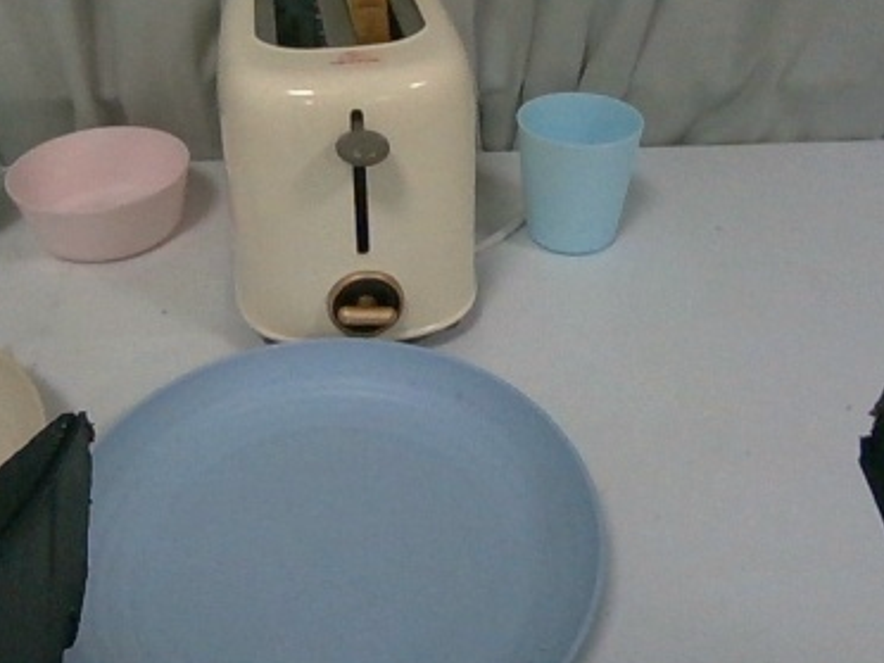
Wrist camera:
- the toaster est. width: 12.5 centimetres
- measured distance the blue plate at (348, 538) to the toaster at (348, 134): 17.8 centimetres
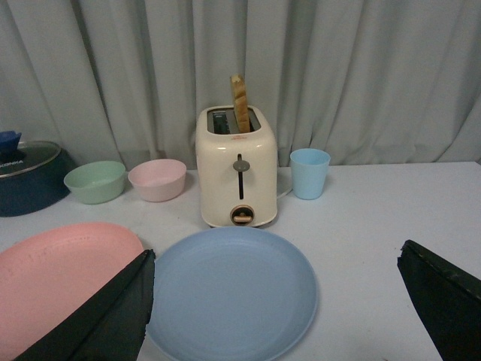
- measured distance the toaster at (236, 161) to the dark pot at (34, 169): 40.5 centimetres
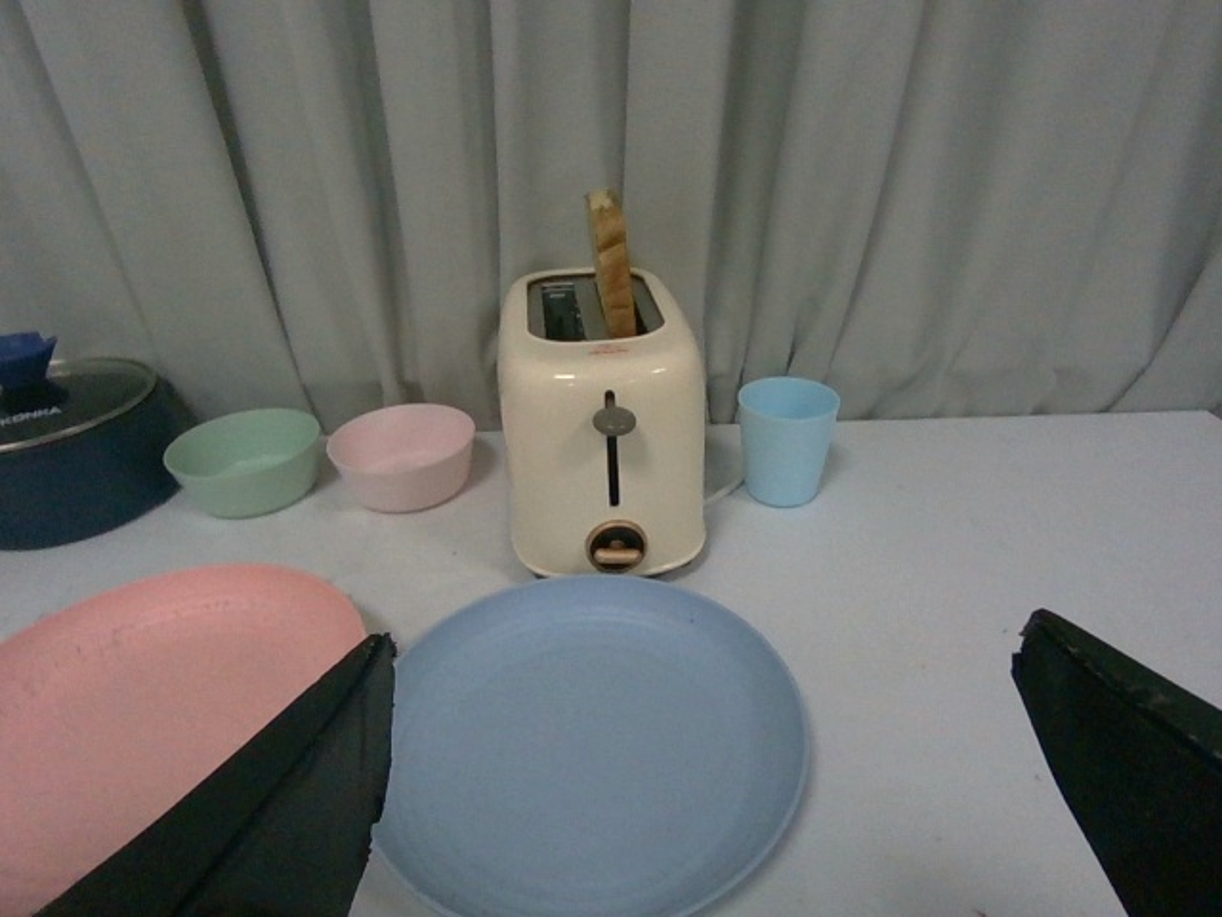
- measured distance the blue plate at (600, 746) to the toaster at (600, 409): 18.6 centimetres
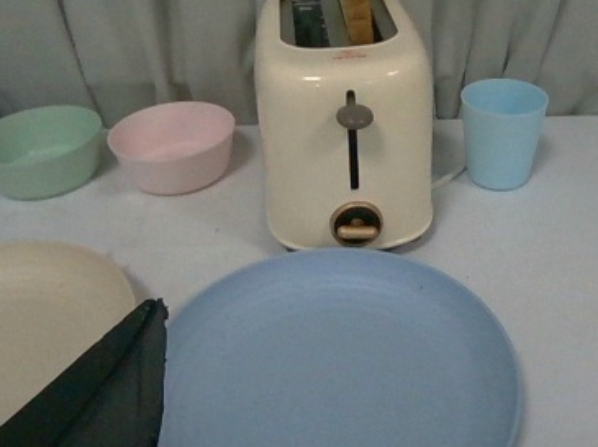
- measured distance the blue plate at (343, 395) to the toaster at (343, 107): 18.5 centimetres
